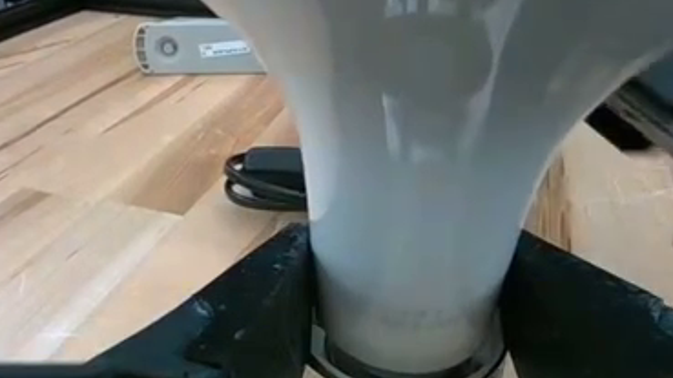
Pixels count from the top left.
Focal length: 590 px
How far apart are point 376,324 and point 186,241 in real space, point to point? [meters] About 0.198 m
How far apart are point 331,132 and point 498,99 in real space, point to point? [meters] About 0.021 m
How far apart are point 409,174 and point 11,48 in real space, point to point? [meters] About 0.502 m
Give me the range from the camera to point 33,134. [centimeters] About 35.6 cm
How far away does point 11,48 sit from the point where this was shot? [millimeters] About 475 mm
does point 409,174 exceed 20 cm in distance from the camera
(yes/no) No
